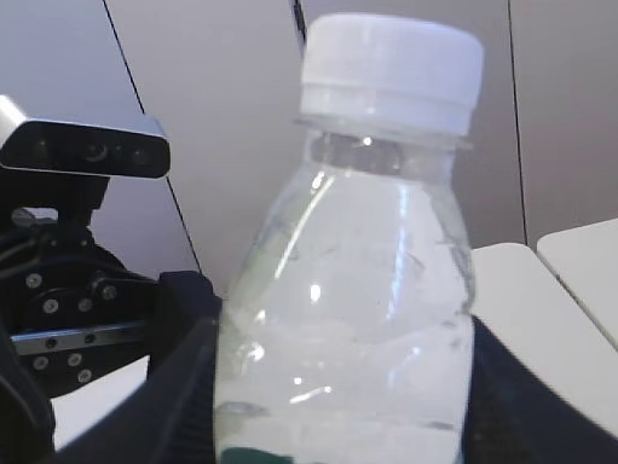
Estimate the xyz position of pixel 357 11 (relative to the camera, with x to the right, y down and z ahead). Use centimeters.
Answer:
(9.6, -43.7, 115.8)

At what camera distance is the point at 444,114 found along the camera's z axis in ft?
0.312

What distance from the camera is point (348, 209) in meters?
0.095

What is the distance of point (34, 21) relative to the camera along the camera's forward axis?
120.2 cm

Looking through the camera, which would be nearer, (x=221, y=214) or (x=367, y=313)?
(x=367, y=313)

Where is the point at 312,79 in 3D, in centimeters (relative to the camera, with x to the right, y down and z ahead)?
(0.1, -2.6, 9.9)

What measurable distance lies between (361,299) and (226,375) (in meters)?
0.025

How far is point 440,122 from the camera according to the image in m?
0.095

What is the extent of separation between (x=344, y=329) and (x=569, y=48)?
131.8cm

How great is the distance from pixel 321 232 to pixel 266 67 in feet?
3.866

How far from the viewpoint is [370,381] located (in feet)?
0.293

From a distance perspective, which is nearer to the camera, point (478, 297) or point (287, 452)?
point (287, 452)

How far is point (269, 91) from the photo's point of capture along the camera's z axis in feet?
4.083

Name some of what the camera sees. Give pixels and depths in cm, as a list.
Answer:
- white cap (390, 58): 9.2 cm

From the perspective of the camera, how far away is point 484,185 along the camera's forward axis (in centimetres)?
137.2

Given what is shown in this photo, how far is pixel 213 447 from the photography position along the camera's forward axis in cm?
10.0

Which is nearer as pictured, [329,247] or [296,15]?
[329,247]

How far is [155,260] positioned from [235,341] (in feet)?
4.636
